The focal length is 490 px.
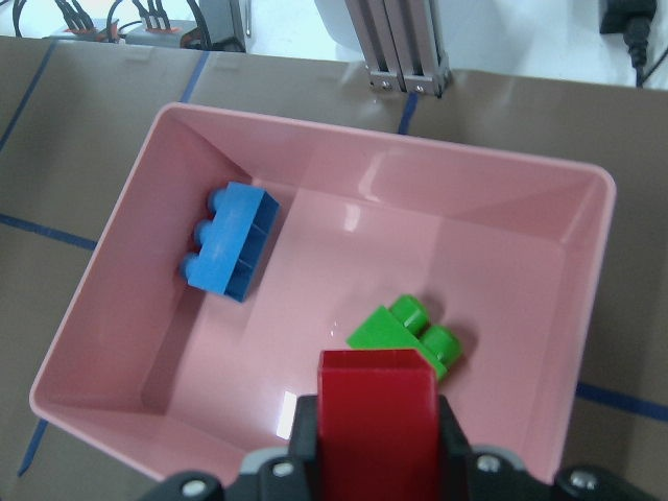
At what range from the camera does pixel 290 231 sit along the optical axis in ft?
1.400

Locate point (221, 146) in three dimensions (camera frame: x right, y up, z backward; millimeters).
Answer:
(-97, 88, -413)

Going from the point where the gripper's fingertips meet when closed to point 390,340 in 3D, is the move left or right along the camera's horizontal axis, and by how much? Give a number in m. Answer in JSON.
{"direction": "right", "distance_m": 0.026}

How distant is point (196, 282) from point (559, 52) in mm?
424

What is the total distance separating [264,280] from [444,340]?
164mm

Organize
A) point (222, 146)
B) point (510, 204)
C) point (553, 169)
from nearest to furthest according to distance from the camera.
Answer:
point (553, 169) < point (510, 204) < point (222, 146)

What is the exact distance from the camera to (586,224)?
301 millimetres

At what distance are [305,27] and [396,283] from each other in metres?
0.387

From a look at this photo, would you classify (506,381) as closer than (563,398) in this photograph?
No

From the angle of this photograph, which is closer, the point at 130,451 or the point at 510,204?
the point at 130,451

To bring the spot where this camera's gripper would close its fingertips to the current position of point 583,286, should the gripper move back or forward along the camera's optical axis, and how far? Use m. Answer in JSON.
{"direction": "forward", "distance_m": 0.101}

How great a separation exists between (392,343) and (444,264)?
80mm

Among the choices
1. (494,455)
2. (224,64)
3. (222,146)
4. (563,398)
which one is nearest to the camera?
(494,455)

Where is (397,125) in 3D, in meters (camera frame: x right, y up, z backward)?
(0.054, 0.111, -0.432)

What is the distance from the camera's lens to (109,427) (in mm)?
334

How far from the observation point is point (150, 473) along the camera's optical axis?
0.285 metres

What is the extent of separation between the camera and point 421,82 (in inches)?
16.31

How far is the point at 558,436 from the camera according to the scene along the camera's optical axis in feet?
0.758

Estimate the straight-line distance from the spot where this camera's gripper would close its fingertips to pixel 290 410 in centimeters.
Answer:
23.1

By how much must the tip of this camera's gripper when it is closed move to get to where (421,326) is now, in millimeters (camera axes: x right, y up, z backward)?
(49, 4, -185)

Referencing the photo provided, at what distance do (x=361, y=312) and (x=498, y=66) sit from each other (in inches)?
12.32

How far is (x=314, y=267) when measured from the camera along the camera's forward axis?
40.8 cm

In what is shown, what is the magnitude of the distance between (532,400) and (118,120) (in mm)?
497

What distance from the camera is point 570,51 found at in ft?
1.615

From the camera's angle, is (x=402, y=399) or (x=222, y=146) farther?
(x=222, y=146)

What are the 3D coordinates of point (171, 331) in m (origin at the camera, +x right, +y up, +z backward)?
(-0.145, -0.071, -0.429)

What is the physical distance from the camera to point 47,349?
0.468 metres
